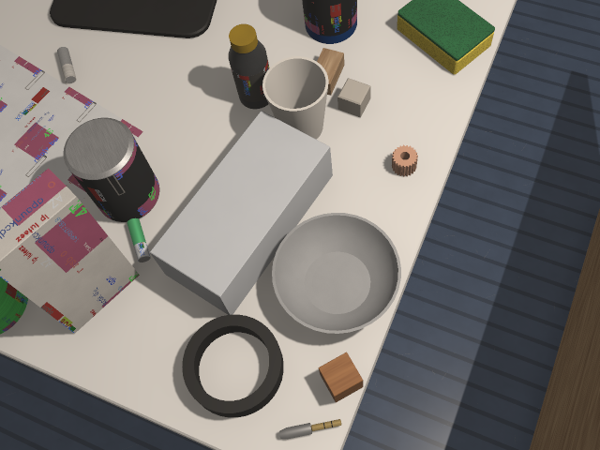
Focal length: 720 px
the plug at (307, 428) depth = 0.694 m.
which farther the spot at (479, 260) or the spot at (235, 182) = The spot at (479, 260).
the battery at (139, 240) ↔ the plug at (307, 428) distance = 0.276 m.
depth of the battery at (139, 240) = 0.791 m.
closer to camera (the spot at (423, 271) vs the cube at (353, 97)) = The cube at (353, 97).
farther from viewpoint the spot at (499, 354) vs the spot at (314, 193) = The spot at (499, 354).
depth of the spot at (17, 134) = 0.882 m.
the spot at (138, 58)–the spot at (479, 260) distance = 0.869 m.
